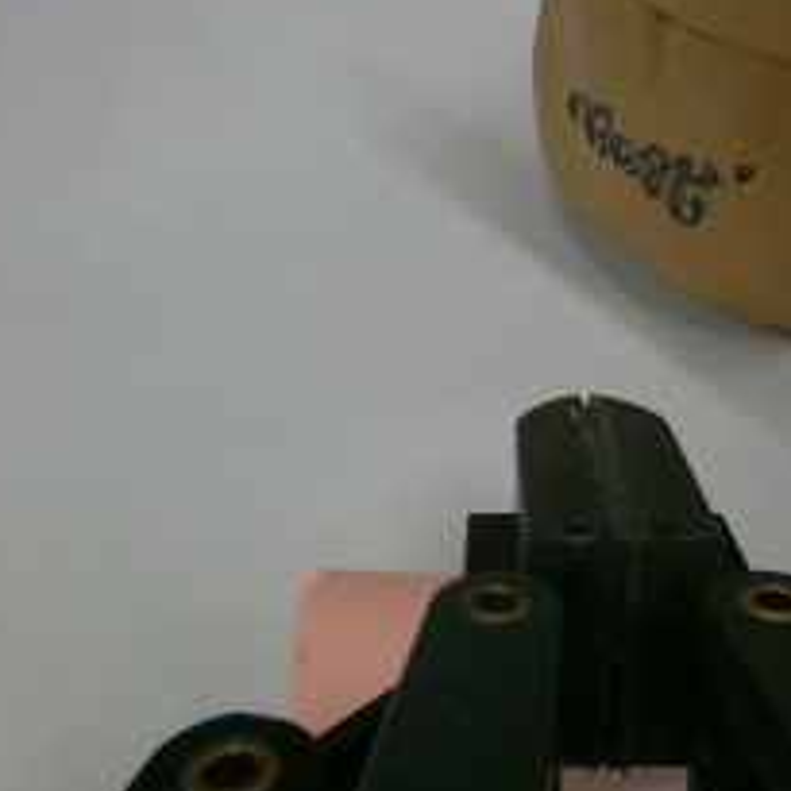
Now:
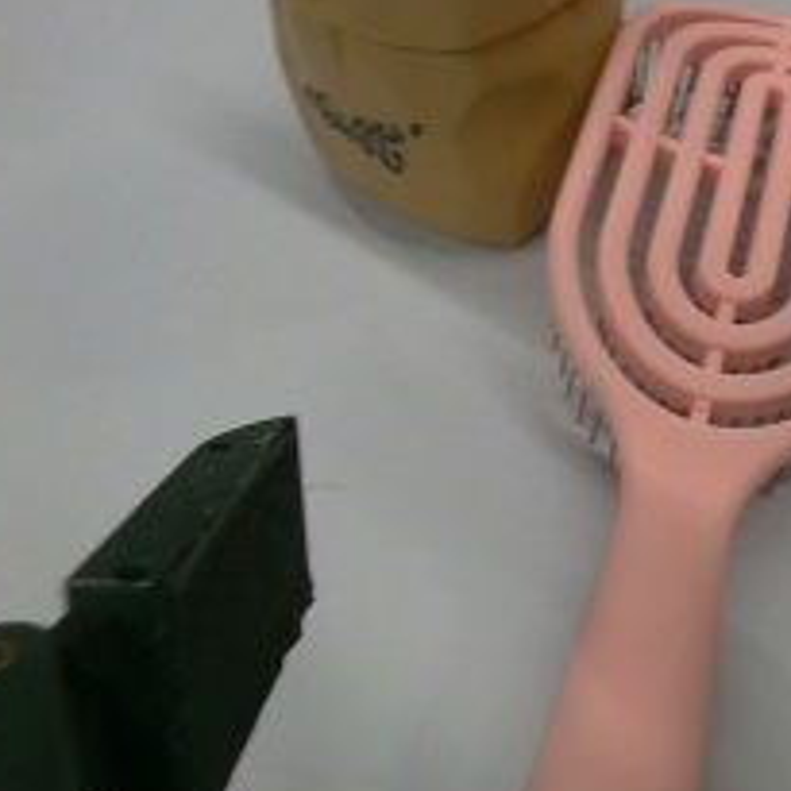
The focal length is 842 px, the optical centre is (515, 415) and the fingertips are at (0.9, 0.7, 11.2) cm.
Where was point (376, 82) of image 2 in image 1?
[703, 101]
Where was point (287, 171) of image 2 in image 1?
[506, 201]
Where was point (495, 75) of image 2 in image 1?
out of view
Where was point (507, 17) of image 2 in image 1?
out of view
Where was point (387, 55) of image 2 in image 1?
[738, 65]
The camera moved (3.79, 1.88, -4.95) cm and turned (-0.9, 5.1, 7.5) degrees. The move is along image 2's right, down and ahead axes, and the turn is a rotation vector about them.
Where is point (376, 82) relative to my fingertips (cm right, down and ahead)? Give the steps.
In image 1: (703, 101)
Lens distortion: small
Without the rotation = (703, 101) rotated by (0.9, -5.1, -7.5) degrees = (584, 73)
Parallax in x = 584 - 376 = 208 px
Pixels from centre = 584 - 515 = 69 px
Depth = (focal length × move right - pixels from centre × move ahead) / parallax = (842 × 3.79 - 69 × (-4.95)) / 208 = (3191.18 - (-341.55)) / 208 = 3532.73 / 208 = 17.0 cm
Right of the camera = (x - centre x) × depth / focal length = (376 - 515) × 17.0 / 842 = -2.8 cm
Down from the camera = (y - centre y) × depth / focal length = (82 - 415) × 17.0 / 842 = -6.7 cm
Offset = (right, down, depth) - fingertips = (-2.8, -6.7, 17.0) - (0.9, 0.7, 11.2) = (-3.7, -7.4, 5.8) cm
Between the fingers? no
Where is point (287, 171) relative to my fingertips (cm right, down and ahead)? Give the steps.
In image 1: (506, 201)
Lens distortion: small
Without the rotation = (506, 201) rotated by (0.9, -5.1, -7.5) degrees = (402, 193)
Parallax in x = 402 - 287 = 115 px
Pixels from centre = 402 - 515 = -113 px
Depth = (focal length × move right - pixels from centre × move ahead) / parallax = (842 × 3.79 - (-113) × (-4.95)) / 115 = (3191.18 - 559.35) / 115 = 2631.83 / 115 = 22.9 cm
Right of the camera = (x - centre x) × depth / focal length = (287 - 515) × 22.9 / 842 = -6.2 cm
Down from the camera = (y - centre y) × depth / focal length = (171 - 415) × 22.9 / 842 = -6.6 cm
Offset = (right, down, depth) - fingertips = (-6.2, -6.6, 22.9) - (0.9, 0.7, 11.2) = (-7.1, -7.3, 11.7) cm
Between the fingers? no
